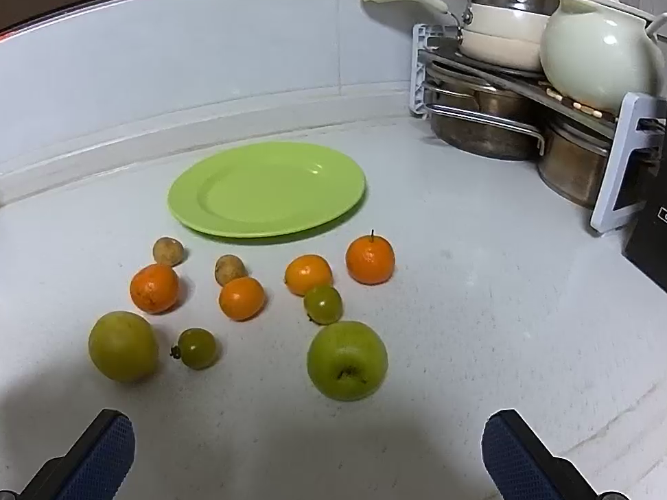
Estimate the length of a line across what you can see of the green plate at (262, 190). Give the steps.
True size ≈ 22.2 cm
Edge pixels: (167, 200), (364, 178)
Apparent size = √((364 − 167)² + (200 − 178)²) = 198 px
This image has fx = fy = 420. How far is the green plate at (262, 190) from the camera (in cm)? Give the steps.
Depth = focal length × true size / apparent size = 420 × 22.2 / 198 = 47.1 cm
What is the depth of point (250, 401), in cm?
27.1
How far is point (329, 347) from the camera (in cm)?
25.0
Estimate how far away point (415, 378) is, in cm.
27.9
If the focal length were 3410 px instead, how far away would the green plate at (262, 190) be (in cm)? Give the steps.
Depth = focal length × true size / apparent size = 3410 × 22.2 / 198 = 382.3 cm
